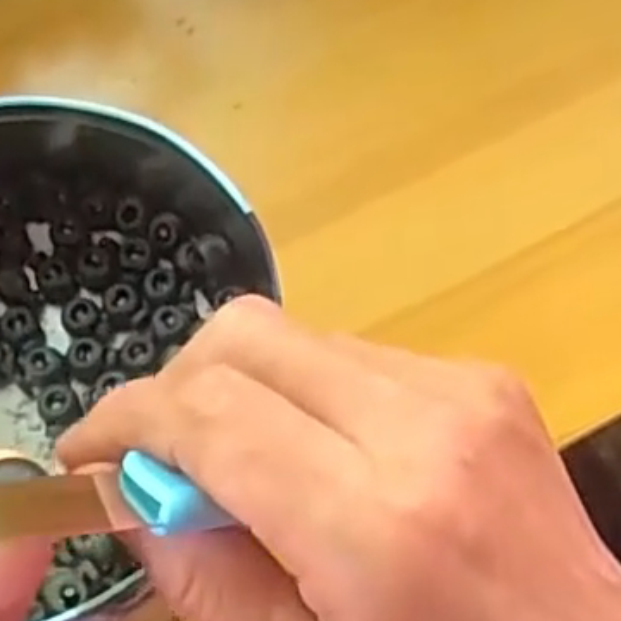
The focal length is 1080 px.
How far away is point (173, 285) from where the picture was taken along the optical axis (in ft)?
1.354

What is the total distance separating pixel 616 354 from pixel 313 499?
26.5cm

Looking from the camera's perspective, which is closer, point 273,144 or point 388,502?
point 388,502

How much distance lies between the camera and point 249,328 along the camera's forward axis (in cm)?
22.3

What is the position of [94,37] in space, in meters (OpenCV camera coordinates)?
(-0.099, -0.125, 0.484)

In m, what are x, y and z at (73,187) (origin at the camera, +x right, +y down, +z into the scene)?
(-0.095, -0.049, 0.425)

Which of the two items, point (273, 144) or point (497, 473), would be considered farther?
point (273, 144)

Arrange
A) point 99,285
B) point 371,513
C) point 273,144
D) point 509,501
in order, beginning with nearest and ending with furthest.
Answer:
point 371,513 < point 509,501 < point 99,285 < point 273,144

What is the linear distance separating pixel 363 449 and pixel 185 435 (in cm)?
3.4

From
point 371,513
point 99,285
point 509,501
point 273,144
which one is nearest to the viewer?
point 371,513

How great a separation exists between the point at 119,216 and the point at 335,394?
0.232 m

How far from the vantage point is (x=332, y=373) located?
8.50 inches

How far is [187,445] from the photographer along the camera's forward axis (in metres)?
0.204

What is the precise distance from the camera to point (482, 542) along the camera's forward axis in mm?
200

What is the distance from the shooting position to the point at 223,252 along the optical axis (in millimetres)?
404

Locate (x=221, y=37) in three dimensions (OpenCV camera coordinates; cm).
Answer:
(-4.0, -12.2, 47.5)

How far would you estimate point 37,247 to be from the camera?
1.377 feet

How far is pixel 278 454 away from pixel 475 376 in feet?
0.170

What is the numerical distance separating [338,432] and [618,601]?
0.229ft

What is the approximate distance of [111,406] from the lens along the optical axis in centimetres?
22.0

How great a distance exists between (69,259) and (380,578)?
25.9 cm

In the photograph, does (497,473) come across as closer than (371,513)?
No

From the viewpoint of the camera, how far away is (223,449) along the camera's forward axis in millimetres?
200
